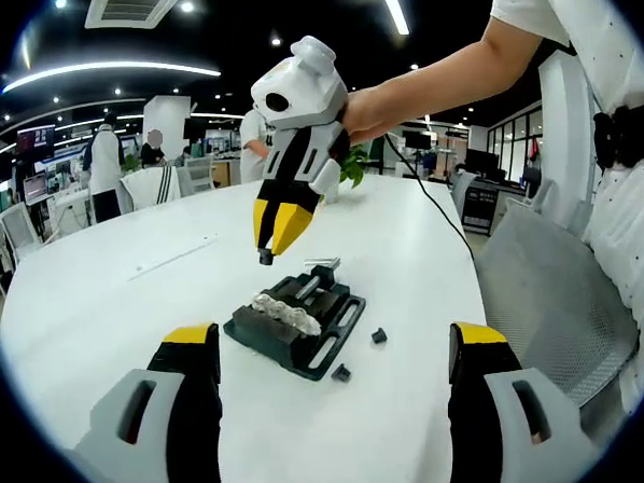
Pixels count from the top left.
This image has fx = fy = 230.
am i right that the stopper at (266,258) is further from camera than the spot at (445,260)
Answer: no
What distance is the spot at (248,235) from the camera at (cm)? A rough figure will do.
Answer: Estimated at 56 centimeters.
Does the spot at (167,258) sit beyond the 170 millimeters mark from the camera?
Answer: yes
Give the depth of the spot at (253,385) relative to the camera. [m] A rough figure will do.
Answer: Maybe 0.19 meters.
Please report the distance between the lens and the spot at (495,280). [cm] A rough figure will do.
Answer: I'd estimate 32 centimeters.
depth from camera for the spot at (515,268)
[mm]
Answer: About 280 millimeters from the camera.
